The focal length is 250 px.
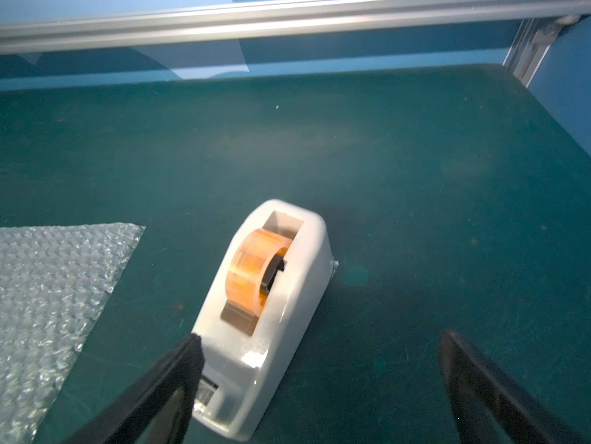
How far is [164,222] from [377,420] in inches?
8.76

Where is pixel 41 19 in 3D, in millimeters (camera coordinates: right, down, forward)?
(-397, -296, 410)

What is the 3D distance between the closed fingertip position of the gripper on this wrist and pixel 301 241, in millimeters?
68

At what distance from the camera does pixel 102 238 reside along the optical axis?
0.238 metres

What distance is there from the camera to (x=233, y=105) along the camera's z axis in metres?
0.363

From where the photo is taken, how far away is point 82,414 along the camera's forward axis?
15.8 cm

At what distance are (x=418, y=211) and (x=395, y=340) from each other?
111 mm

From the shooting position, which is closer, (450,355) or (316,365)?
(450,355)

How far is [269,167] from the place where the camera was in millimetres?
276

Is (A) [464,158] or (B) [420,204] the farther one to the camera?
(A) [464,158]

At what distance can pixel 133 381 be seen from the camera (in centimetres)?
16.5

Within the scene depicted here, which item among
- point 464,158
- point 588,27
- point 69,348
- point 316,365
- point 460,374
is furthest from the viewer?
point 588,27

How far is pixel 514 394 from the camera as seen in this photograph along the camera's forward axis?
0.206 ft

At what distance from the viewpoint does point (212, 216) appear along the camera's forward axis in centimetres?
24.1

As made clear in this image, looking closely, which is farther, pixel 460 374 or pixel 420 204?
pixel 420 204

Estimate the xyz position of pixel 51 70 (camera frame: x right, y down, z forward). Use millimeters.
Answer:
(-427, -249, 461)

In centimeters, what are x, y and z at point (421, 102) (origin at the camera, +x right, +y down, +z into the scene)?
(17.3, -15.2, 32.4)

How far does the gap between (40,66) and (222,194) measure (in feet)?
1.566

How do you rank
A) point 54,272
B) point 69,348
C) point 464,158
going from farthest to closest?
point 464,158 > point 54,272 > point 69,348

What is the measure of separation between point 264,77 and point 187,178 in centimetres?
23.5

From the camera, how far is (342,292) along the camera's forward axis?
0.599 feet

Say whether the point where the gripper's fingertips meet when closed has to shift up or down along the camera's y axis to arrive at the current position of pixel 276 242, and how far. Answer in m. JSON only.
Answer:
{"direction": "up", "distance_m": 0.037}

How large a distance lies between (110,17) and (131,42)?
4.5cm

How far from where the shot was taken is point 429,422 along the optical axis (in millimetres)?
134

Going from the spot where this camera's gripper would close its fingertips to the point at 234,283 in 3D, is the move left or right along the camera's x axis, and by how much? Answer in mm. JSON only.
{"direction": "left", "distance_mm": 39}

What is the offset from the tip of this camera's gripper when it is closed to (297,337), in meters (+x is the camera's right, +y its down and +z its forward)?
(-0.006, 0.019, 0.062)

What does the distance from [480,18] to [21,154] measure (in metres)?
0.615
